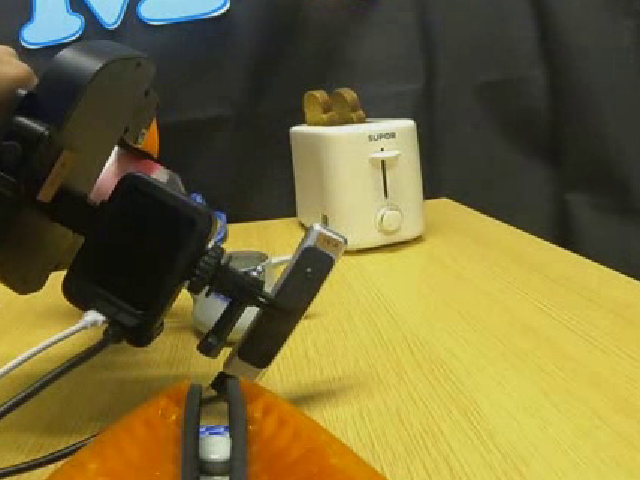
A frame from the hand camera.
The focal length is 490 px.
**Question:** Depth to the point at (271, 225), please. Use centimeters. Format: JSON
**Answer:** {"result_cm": 74.0}

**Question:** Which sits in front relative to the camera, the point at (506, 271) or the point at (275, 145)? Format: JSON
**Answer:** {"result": "point at (506, 271)"}

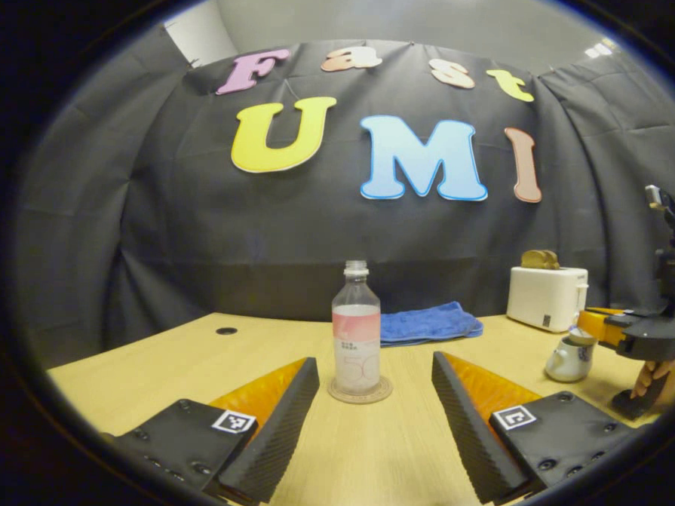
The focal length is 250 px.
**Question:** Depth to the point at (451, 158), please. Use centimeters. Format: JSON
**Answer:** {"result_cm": 61.2}

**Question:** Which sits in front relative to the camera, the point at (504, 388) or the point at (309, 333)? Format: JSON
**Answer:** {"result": "point at (504, 388)"}

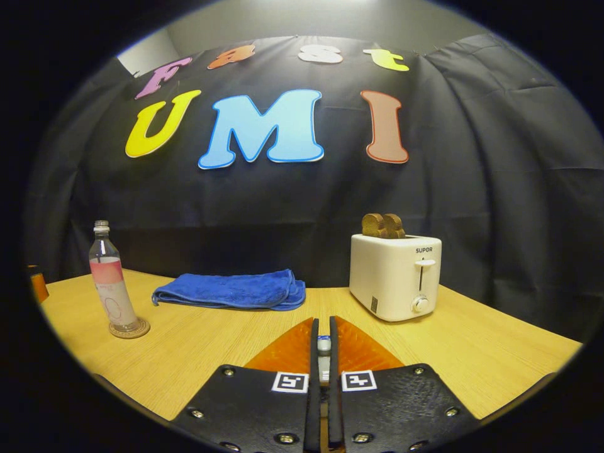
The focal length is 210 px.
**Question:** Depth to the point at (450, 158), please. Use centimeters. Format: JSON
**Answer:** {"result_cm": 49.1}

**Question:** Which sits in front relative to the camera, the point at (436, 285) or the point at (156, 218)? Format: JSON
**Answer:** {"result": "point at (436, 285)"}

